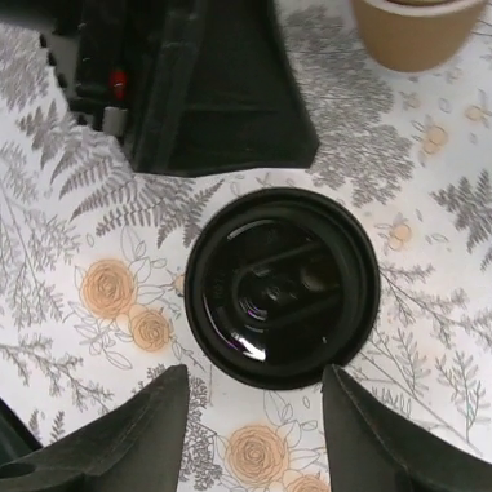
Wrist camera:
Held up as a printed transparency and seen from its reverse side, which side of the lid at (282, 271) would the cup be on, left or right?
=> left
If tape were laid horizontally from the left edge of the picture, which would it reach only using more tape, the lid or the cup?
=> the cup
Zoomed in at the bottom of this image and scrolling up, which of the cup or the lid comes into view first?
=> the lid
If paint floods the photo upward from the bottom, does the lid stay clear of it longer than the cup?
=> no
